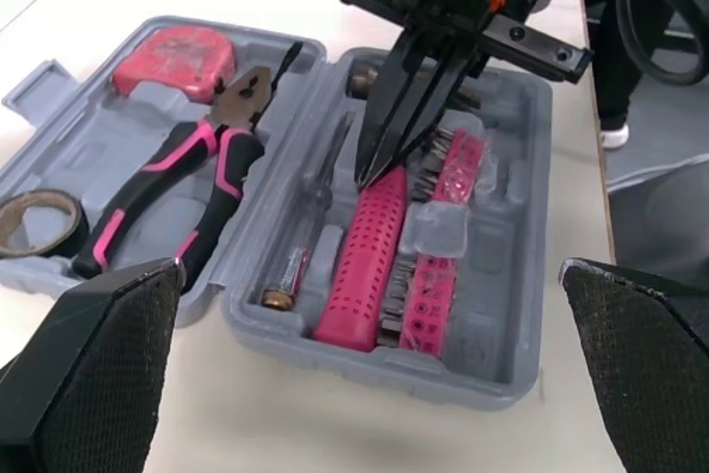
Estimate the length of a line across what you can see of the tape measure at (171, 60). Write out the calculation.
Real size ≈ 6.1 cm
Edge pixels: (128, 56), (234, 68)
Apparent size = √((234 − 128)² + (68 − 56)²) = 107 px
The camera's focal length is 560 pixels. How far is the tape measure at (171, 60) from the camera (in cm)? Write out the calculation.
Depth = focal length × real size / apparent size = 560 × 6.1 / 107 = 31.9 cm
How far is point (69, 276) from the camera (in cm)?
23.3
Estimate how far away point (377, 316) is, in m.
0.219
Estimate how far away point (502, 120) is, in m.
0.302
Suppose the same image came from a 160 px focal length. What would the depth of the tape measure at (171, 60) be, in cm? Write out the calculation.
Depth = focal length × real size / apparent size = 160 × 6.1 / 107 = 9.1 cm
